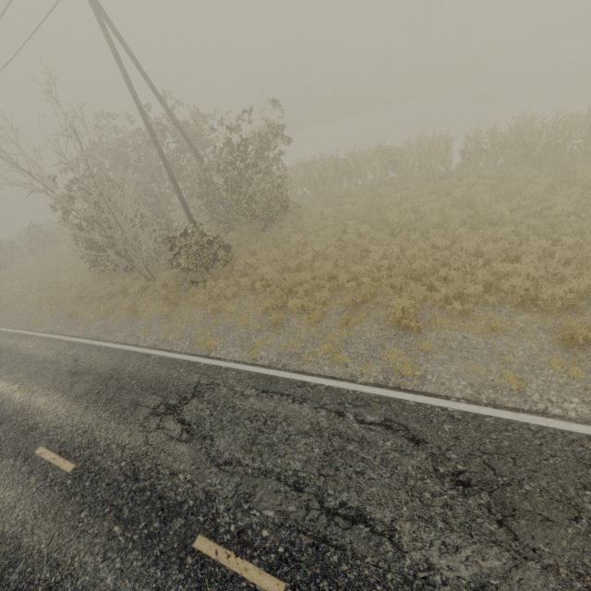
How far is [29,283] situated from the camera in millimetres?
20281

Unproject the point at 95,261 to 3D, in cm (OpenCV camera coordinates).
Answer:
(-1098, -185, 1623)

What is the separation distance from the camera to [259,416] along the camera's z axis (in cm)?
676

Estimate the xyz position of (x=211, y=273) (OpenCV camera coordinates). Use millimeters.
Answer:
(-4084, -1049, 14281)

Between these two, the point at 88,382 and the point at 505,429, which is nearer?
the point at 505,429

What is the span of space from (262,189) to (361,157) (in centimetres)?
757

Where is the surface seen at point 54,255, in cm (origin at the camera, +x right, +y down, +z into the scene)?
(-2083, -346, 2548)

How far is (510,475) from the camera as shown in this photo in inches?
182

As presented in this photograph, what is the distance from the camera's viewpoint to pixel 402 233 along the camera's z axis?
448 inches

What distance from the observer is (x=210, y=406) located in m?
7.40

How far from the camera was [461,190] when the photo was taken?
1320 centimetres

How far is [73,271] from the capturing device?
19.7 m

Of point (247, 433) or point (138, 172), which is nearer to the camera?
point (247, 433)

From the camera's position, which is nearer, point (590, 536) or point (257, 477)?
point (590, 536)

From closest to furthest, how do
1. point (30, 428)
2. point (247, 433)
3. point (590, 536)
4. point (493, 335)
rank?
point (590, 536) < point (247, 433) < point (493, 335) < point (30, 428)

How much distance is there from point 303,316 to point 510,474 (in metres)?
6.19

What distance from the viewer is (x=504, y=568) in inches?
151

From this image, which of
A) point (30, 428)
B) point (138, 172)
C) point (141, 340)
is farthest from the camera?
point (138, 172)

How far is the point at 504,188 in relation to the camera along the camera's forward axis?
11836 millimetres

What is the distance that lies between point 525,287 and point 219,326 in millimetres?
9041
